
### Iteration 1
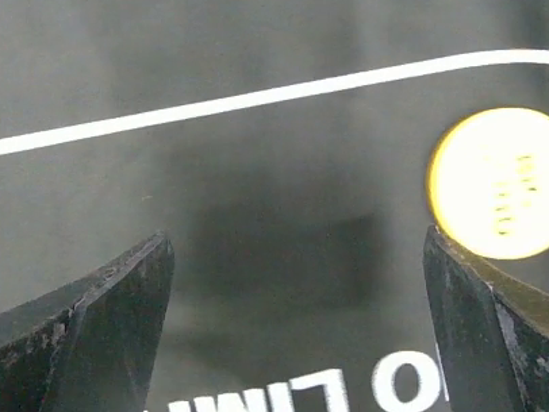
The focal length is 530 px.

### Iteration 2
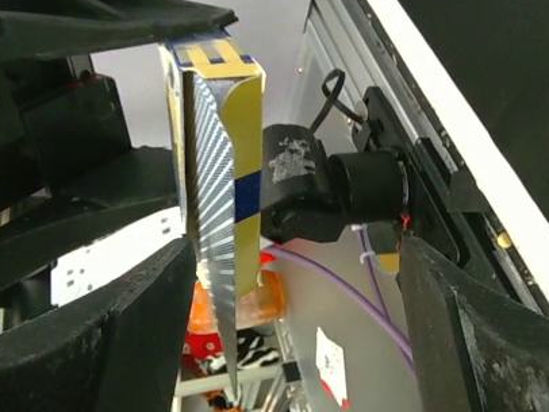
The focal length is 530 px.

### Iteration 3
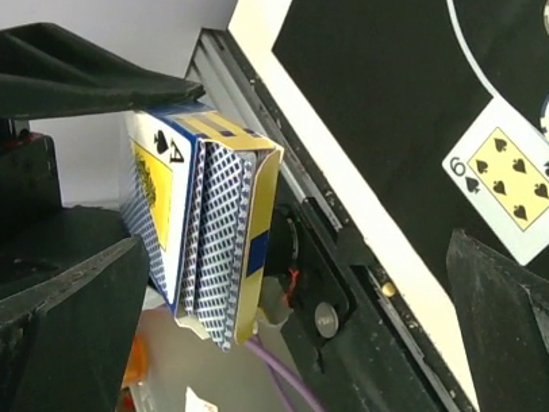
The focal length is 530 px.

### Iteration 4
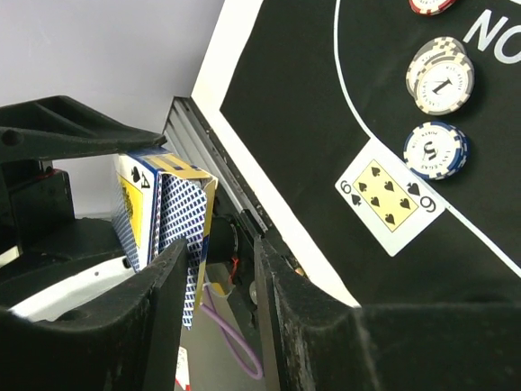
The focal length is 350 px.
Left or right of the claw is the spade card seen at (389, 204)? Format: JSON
{"estimate": "right"}

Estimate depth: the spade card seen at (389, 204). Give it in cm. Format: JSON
{"estimate_cm": 30.2}

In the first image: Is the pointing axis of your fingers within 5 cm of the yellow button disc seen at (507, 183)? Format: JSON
{"estimate": false}

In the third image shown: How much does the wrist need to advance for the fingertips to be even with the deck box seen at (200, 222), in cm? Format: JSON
{"estimate_cm": 2.0}

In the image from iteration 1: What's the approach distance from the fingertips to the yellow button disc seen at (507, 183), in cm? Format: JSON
{"estimate_cm": 3.2}

